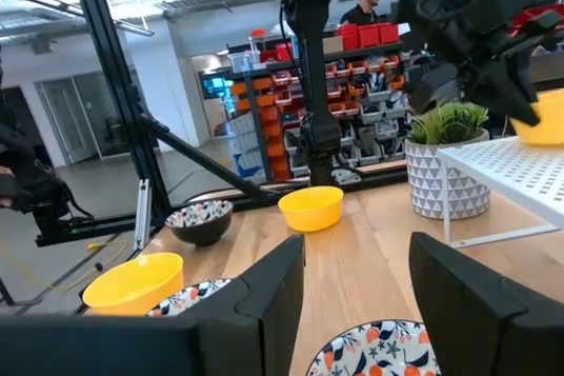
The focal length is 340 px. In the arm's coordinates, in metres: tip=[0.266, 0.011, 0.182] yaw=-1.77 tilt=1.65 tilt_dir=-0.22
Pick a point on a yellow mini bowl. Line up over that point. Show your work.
Yellow mini bowl: at (143, 280)
Going straight down, the gripper lands: below the picture
Error right in the picture ≈ -0.286 m
Error up in the picture ≈ 0.311 m
Picture right, in the arm's axes = (cos(yaw), sin(yaw)) = (cos(-1.77), sin(-1.77)) = (-0.198, -0.980)
Picture up, in the arm's axes = (-sin(yaw), cos(yaw)) = (0.980, -0.198)
Move = error right × picture right + error up × picture up = -0.286 × (-0.198, -0.980) + 0.311 × (0.980, -0.198) = (0.361, 0.219) m
Target = tip + move = (0.266, 0.011) + (0.361, 0.219) = (0.627, 0.230) m
Length of the move = √(0.361² + 0.219²) = 0.422 m
Lined up already (within 0.02 m)? 0.422 ≥ 0.02, so no
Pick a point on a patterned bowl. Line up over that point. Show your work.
Patterned bowl: at (384, 348)
Going straight down, the gripper lands: below the picture
Error right in the picture ≈ 0.011 m
Error up in the picture ≈ 0.123 m
Picture right, in the arm's axes = (cos(yaw), sin(yaw)) = (cos(-1.77), sin(-1.77)) = (-0.198, -0.980)
Picture up, in the arm's axes = (-sin(yaw), cos(yaw)) = (0.980, -0.198)
Move = error right × picture right + error up × picture up = 0.011 × (-0.198, -0.980) + 0.123 × (0.980, -0.198) = (0.118, -0.035) m
Target = tip + move = (0.266, 0.011) + (0.118, -0.035) = (0.384, -0.024) m
Length of the move = √(0.118² + (-0.035)²) = 0.123 m
Lined up already (within 0.02 m)? 0.123 ≥ 0.02, so no
